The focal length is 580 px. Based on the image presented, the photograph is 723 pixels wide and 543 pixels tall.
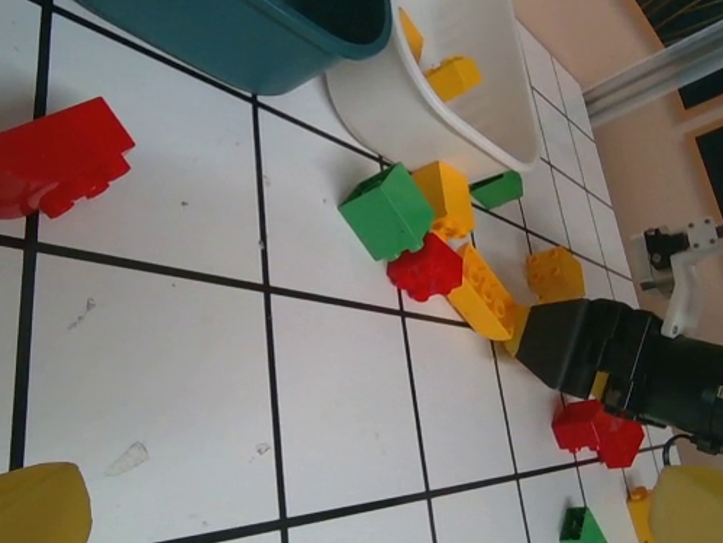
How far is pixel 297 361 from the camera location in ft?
0.859

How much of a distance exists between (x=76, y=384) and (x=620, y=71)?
83.3cm

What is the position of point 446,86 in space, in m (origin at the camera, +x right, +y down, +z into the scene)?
(0.057, -0.123, 0.384)

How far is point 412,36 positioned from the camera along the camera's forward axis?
406 millimetres

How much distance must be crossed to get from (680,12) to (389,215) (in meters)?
0.622

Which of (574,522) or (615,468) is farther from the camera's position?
(615,468)

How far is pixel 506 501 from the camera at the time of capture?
355mm

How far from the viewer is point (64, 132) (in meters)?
0.176

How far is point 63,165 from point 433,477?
237 mm

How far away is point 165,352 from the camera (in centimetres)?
21.4

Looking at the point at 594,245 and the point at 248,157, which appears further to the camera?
the point at 594,245

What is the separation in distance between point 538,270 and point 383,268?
19.8 cm

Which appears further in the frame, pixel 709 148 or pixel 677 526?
pixel 709 148

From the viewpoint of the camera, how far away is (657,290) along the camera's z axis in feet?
1.215

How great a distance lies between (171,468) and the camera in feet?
0.660

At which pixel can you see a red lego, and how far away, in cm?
(38, 162), 16.8 cm

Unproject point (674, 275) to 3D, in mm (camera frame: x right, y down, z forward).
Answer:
(195, 3, 356)

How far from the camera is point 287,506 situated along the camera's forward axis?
0.233m
